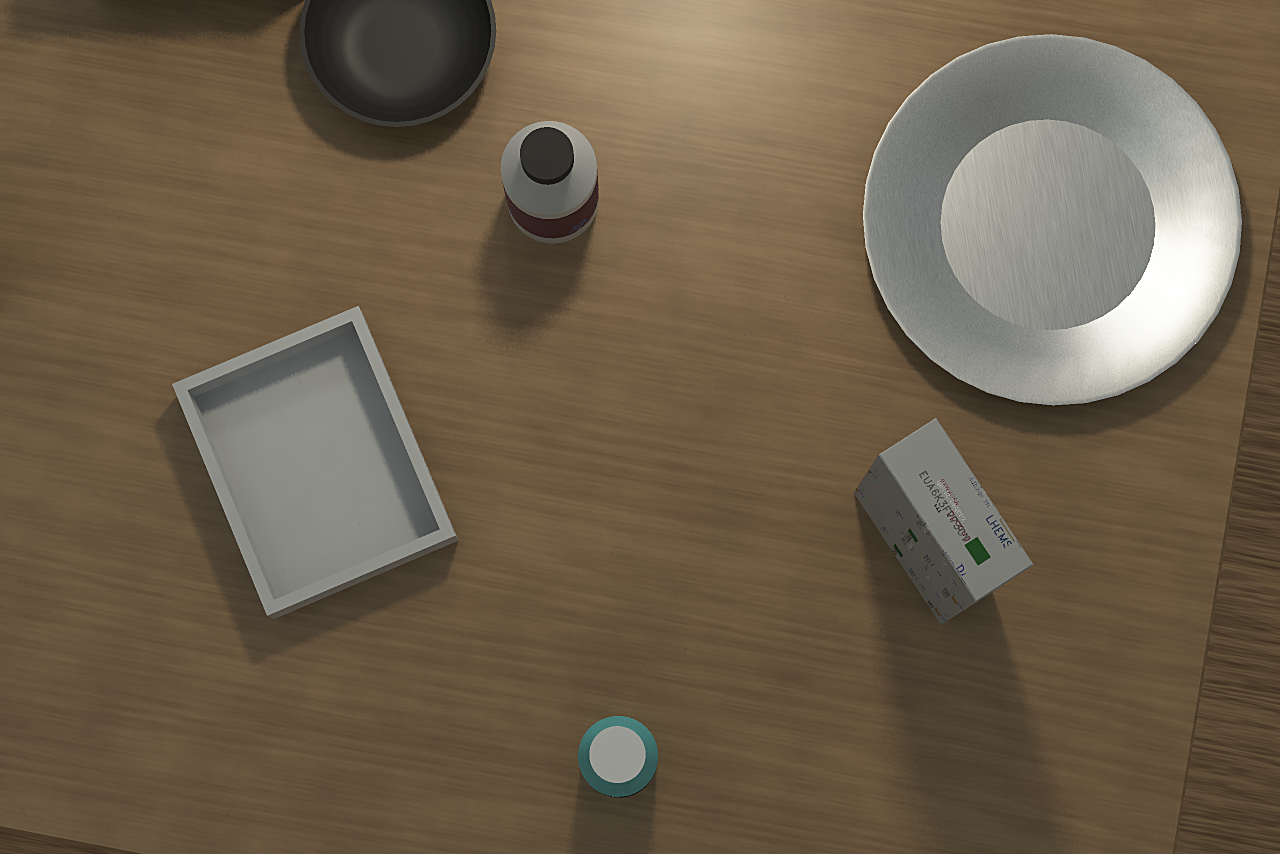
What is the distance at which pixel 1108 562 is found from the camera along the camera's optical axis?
160.1cm

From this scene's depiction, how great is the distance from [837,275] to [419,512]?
285mm

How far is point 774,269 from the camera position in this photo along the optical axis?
1.63 m

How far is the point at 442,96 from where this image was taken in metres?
1.63

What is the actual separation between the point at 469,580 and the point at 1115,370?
15.69 inches

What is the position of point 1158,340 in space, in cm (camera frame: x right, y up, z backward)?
(30.5, 5.1, -160.4)

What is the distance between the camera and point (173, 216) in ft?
5.35

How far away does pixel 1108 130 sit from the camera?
163.2 centimetres

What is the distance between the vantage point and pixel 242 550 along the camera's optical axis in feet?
5.16

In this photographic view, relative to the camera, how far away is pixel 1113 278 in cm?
162.1

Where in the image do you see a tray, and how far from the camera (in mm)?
(314, 462), 1607 mm

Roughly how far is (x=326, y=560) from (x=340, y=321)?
140 mm

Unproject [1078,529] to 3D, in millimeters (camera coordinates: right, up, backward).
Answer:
(258, -60, -1604)

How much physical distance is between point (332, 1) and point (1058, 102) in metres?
0.44

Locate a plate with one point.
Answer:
[1052, 219]

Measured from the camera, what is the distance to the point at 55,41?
1.65 meters
